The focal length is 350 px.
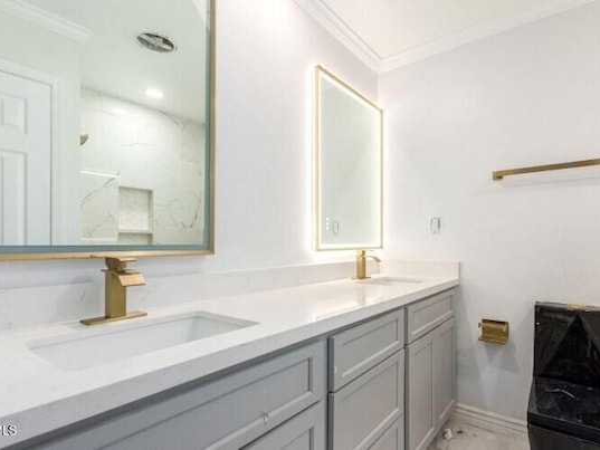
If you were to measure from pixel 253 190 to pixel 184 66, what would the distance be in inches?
21.3

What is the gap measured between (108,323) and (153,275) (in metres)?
0.24

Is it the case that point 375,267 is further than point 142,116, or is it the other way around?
point 375,267

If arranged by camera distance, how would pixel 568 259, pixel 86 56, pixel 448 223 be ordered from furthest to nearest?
pixel 448 223
pixel 568 259
pixel 86 56

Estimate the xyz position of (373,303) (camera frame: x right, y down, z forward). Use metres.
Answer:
(0.26, 0.28, 1.26)

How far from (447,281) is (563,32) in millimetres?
1448

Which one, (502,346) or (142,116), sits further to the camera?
(502,346)

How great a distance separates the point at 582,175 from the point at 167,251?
1991 millimetres

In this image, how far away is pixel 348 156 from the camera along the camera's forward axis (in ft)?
7.03

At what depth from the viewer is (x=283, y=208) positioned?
5.56 feet

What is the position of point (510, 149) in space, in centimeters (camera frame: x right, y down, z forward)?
(119, -43, 198)

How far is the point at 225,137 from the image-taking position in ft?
4.67

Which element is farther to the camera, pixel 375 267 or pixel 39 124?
pixel 375 267

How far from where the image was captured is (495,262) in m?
2.00

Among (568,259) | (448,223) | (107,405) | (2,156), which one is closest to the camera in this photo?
(107,405)

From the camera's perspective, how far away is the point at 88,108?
3.30 feet

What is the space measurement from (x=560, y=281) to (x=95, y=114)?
2187 millimetres

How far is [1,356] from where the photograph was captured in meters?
0.68

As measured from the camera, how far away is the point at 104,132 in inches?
40.8

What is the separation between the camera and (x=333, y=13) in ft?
6.36

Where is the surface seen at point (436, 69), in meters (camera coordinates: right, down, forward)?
(0.88, -1.00, 2.26)

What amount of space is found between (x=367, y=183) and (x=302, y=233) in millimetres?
743

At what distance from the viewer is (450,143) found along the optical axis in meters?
2.18
